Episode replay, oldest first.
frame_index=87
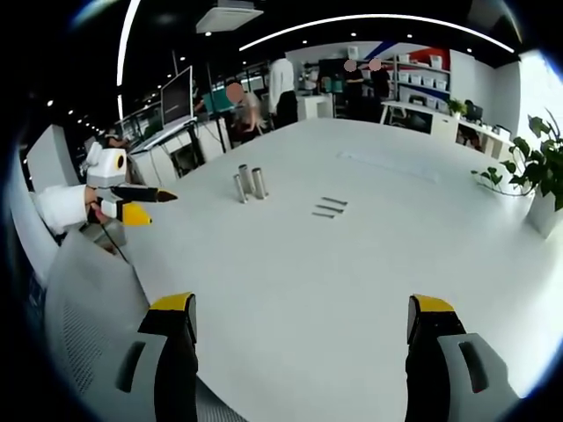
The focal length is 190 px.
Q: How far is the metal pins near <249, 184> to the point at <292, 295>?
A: 10.6 inches.
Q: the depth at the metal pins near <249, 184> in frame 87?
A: 15.9 inches.
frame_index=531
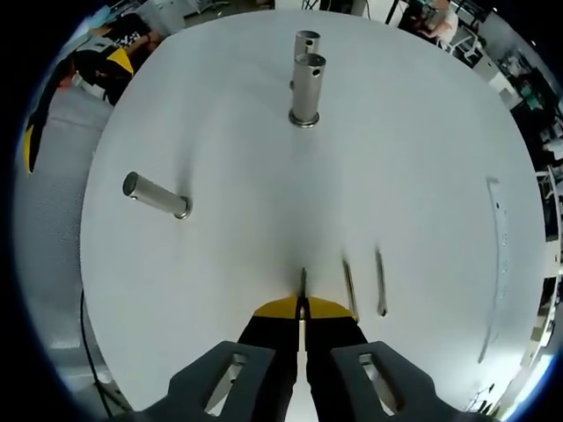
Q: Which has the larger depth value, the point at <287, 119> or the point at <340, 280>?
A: The point at <287, 119>.
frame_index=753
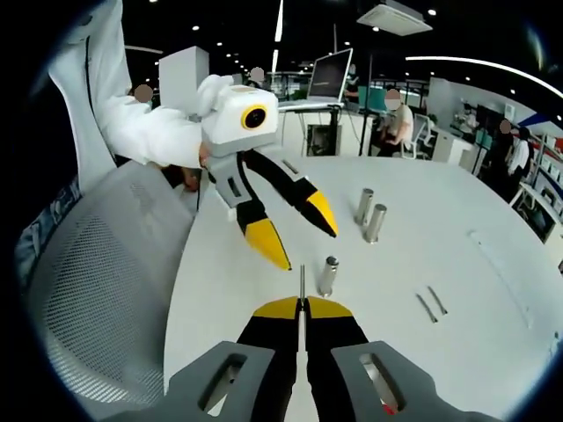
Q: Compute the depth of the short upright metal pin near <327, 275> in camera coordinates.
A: 7.3 inches.
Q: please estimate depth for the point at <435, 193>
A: 16.8 inches.
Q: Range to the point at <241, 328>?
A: 6.9 inches.
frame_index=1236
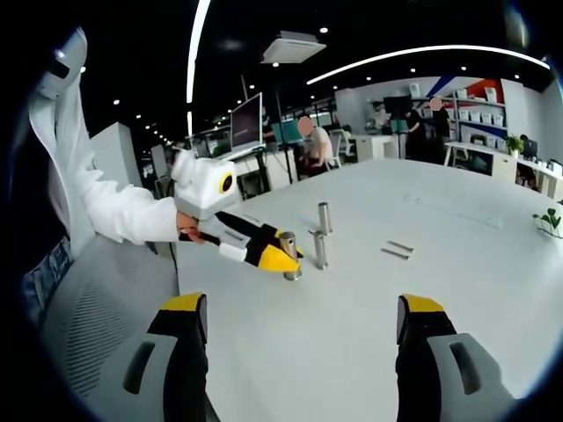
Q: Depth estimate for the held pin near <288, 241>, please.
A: 8.6 inches.
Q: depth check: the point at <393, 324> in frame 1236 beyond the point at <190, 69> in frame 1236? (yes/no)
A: No.
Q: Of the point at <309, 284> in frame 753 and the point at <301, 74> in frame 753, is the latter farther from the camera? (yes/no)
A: Yes.
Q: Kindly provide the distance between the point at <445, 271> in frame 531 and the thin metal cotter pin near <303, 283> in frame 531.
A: 5.4 inches.
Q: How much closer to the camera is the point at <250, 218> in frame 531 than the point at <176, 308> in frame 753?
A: 2.1 inches.
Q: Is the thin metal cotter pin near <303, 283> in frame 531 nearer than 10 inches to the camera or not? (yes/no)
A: Yes.
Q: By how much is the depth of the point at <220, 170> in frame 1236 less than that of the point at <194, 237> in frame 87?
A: 4.6 inches.
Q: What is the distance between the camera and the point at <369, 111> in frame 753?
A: 59.6 inches.
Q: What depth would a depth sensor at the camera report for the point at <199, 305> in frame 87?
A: 8.2 inches.
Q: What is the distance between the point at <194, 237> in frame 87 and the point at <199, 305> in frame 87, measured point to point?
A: 5.8 inches.
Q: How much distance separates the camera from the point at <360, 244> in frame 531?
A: 5.1 inches.
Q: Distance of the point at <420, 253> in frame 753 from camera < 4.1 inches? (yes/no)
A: No.
